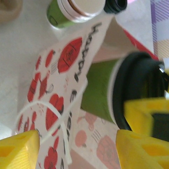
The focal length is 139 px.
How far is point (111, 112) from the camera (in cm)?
13.3
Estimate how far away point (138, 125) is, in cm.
10.7
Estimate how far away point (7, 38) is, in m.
0.315
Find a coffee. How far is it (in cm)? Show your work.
Position in the image: (101, 91)
Opposite edges: (107, 120), (142, 52)
Size in pixels = √((142 - 107)² + (120 - 52)²) = 76 px
True size ≈ 7.9 cm
Distance = focal length × true size / size in pixels = 139 × 7.9 / 76 = 14.4 cm
